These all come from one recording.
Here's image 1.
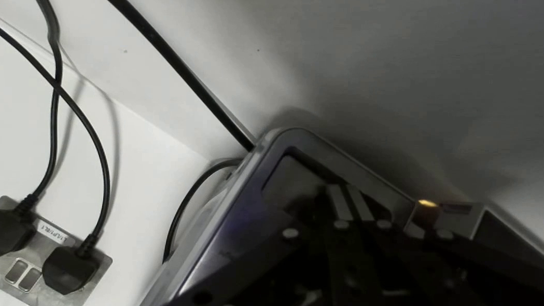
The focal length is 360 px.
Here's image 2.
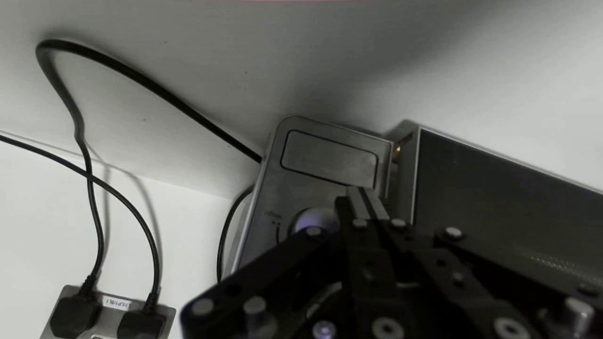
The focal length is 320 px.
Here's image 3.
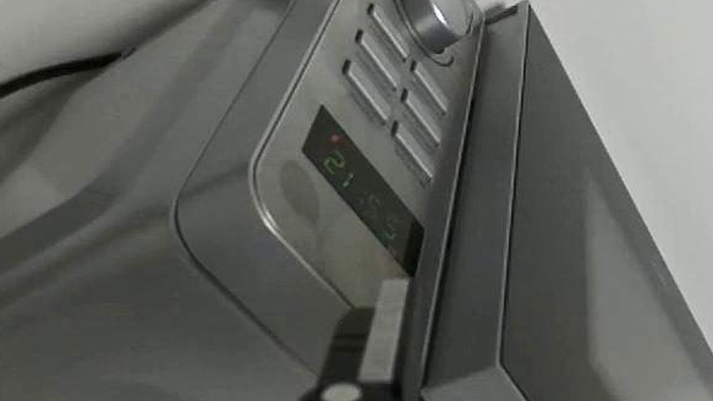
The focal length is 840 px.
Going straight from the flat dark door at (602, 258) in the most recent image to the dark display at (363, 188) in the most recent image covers 15.6 centimetres.
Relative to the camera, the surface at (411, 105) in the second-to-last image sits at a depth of 19.8 centimetres.
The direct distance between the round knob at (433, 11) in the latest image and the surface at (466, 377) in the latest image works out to 15.9 centimetres.
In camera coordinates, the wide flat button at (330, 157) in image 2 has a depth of 20.2 centimetres.
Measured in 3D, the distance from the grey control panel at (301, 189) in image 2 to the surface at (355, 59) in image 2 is 7.8 centimetres.
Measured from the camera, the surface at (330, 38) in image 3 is 26.9 centimetres away.
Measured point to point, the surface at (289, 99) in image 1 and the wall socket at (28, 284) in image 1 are 39.1 centimetres apart.
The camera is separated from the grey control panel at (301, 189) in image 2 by 19.0 centimetres.
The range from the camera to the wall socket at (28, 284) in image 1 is 39.3 centimetres.
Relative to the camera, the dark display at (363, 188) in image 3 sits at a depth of 25.3 centimetres.
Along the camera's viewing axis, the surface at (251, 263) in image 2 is 10.4 centimetres out.
